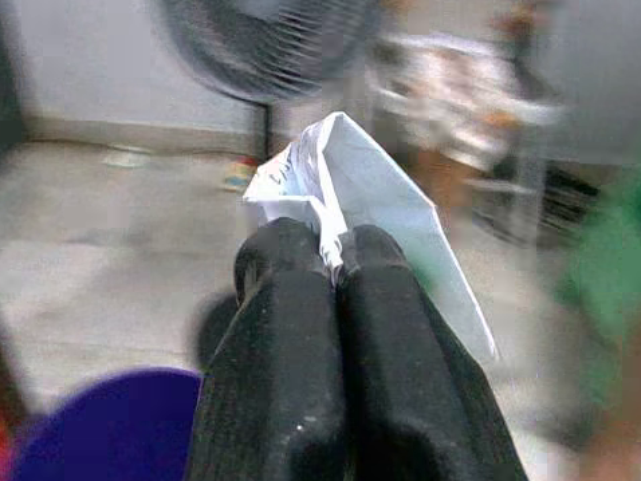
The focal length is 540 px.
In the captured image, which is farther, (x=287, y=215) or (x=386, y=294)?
(x=287, y=215)

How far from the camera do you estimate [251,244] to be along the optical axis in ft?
0.293

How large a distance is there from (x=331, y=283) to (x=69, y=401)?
617 millimetres

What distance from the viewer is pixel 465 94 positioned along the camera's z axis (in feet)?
3.428

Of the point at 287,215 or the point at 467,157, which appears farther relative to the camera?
the point at 467,157

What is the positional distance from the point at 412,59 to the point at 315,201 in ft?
3.486

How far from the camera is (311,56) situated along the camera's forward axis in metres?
0.602

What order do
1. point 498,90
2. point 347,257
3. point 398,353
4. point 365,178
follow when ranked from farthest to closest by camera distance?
point 498,90 → point 365,178 → point 347,257 → point 398,353

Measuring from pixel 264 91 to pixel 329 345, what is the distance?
58.9 centimetres

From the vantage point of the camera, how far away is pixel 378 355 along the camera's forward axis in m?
0.063

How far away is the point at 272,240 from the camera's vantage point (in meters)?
0.088

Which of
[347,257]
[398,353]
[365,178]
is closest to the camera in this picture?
[398,353]

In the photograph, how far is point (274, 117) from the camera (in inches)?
30.68

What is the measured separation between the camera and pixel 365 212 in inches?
4.39

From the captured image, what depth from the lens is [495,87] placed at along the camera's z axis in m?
1.040

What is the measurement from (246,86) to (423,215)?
0.546 meters

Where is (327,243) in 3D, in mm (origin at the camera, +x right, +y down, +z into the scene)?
(1, 0, 89)

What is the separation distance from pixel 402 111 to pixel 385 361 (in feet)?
3.393

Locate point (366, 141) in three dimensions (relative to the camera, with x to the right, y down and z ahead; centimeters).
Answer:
(0.9, -2.1, 11.4)

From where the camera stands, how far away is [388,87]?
3.564 ft

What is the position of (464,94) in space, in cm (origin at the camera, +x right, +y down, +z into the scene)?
(27.2, -27.8, 104.6)

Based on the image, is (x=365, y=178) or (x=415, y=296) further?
(x=365, y=178)

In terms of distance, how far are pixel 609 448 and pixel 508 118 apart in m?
0.573
